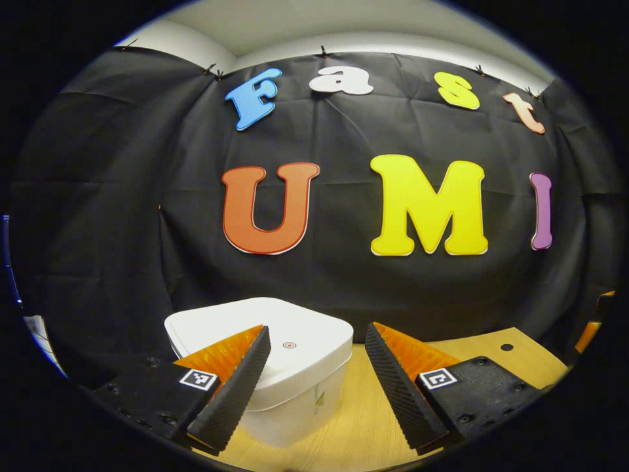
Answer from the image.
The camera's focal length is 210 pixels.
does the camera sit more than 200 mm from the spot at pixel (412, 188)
yes
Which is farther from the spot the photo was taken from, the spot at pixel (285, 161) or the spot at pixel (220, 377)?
the spot at pixel (285, 161)
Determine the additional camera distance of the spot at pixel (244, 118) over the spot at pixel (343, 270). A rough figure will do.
83 mm
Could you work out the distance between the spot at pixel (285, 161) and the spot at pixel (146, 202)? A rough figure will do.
505 mm
